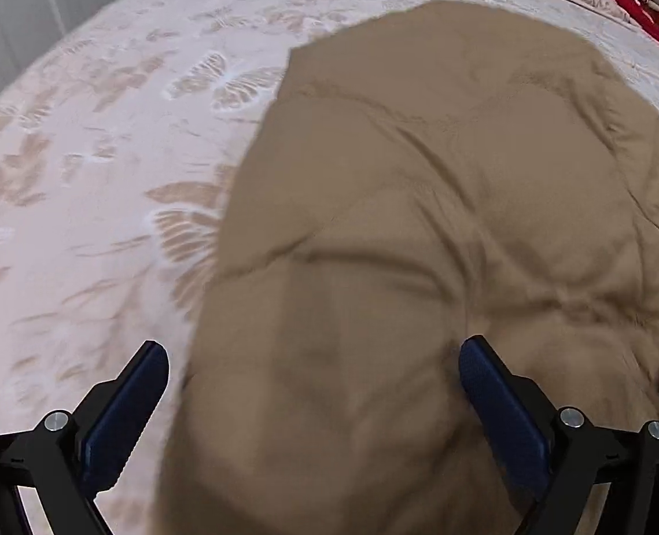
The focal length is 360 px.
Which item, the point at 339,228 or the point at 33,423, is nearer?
the point at 339,228

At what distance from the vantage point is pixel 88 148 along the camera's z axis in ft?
0.84

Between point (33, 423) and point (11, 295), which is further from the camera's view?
point (11, 295)

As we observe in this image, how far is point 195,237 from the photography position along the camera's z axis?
0.21 metres

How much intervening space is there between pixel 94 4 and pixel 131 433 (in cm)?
168.6

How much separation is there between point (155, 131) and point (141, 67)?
150 mm

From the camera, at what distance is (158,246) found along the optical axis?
8.23 inches

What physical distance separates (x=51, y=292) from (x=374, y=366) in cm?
21.7

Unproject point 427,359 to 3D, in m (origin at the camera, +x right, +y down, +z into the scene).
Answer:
(0.028, 0.026, 0.098)

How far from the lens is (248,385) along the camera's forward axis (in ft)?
0.28

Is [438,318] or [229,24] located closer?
[438,318]

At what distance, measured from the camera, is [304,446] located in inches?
3.19

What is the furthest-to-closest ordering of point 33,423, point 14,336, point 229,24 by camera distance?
point 229,24 > point 14,336 > point 33,423

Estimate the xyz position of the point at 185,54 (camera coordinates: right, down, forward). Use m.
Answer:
(-0.167, -0.247, 0.342)

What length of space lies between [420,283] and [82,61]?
0.54m

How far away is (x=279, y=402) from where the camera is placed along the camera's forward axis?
84 millimetres

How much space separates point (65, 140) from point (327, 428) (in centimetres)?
35.1

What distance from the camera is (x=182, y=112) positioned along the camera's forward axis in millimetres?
280

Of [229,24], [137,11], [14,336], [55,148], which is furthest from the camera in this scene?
[137,11]

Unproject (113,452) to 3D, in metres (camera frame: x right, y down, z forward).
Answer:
(-0.051, 0.046, 0.067)

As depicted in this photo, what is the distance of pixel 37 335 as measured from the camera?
170 millimetres

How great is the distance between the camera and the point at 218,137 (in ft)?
0.86

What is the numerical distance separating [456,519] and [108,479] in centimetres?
9.7
